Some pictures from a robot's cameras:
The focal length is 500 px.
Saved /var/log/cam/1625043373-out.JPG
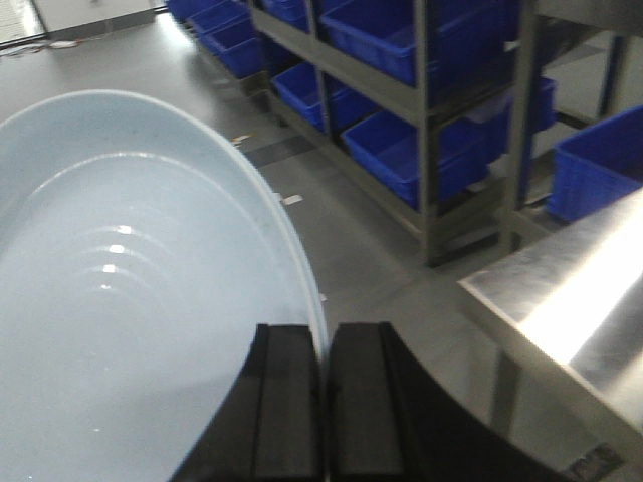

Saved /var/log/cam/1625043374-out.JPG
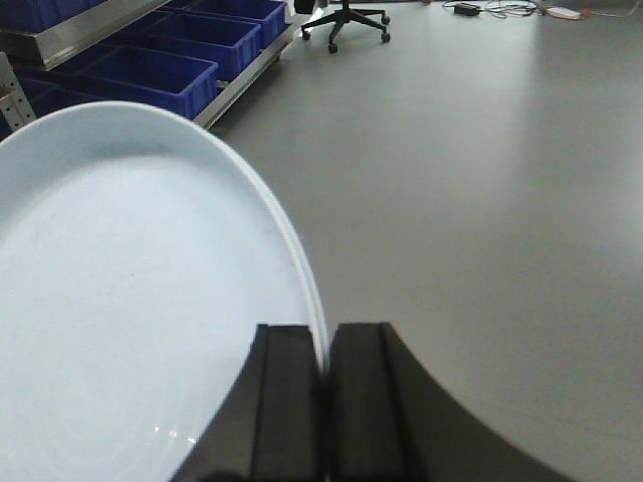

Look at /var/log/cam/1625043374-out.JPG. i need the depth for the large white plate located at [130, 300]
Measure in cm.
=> Roughly 17.4 cm.
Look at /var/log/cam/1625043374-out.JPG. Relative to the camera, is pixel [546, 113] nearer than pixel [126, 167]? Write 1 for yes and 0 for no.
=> 0
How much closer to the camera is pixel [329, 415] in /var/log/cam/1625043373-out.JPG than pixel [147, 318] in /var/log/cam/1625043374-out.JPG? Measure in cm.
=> 8.1 cm.
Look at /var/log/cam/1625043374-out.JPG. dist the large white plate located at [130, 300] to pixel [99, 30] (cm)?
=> Roughly 173.0 cm.
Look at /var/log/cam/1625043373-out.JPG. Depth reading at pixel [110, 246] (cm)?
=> Roughly 16.8 cm.
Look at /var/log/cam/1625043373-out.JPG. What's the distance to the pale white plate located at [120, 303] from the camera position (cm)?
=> Roughly 16.5 cm.
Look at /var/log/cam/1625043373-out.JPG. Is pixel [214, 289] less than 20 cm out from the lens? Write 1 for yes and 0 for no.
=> 1
